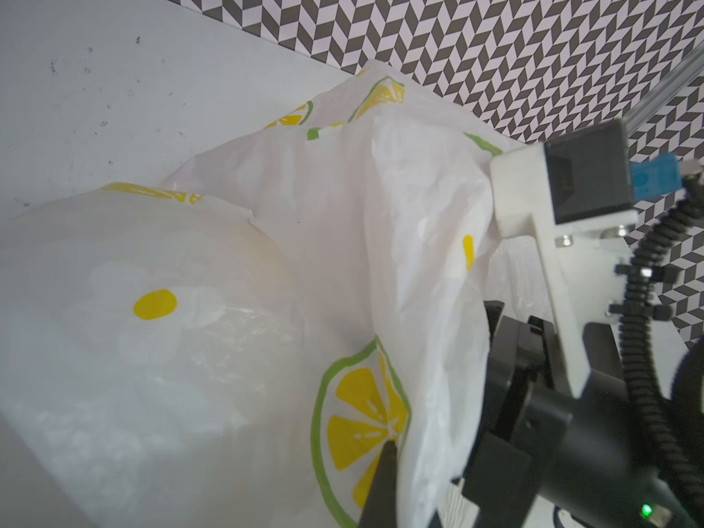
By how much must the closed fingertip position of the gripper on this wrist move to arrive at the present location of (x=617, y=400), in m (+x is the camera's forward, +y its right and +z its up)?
(0.011, 0.092, 0.008)

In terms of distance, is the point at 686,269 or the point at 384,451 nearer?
the point at 384,451

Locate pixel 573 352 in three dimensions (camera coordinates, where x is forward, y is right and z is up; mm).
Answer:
(101, 84, -31)

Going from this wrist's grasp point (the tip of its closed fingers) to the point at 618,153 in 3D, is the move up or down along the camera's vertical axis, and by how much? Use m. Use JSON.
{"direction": "up", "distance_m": 0.093}

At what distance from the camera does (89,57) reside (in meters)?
0.336

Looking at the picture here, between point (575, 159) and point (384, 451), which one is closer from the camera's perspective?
point (384, 451)

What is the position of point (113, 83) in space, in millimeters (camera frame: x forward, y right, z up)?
(329, -228, 161)

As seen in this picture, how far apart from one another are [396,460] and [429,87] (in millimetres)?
619

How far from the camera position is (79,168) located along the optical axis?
271 millimetres

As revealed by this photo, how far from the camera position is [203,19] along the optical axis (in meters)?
0.438

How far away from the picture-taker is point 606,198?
9.7 centimetres

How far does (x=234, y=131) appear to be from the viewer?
354 millimetres

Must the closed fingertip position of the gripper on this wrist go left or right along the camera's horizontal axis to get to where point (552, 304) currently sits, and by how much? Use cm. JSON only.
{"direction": "right", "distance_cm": 6.9}

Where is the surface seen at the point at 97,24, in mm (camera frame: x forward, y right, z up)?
(363, -264, 233)

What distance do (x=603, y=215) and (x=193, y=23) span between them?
0.514 m

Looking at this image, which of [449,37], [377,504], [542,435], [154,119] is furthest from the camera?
[449,37]

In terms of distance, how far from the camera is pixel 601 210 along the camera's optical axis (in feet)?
0.321

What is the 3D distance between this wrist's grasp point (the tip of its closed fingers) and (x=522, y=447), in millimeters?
49

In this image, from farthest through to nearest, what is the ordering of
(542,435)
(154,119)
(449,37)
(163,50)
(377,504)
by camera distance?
(449,37) → (163,50) → (154,119) → (542,435) → (377,504)

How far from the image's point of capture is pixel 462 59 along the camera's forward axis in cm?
53.0

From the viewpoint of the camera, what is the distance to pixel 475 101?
0.590 m

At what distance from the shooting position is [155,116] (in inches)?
12.84

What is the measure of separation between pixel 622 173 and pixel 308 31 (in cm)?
51.8

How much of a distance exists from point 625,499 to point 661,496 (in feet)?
0.037

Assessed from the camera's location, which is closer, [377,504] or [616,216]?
[377,504]

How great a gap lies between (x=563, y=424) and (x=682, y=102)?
2.834ft

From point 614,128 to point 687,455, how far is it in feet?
0.353
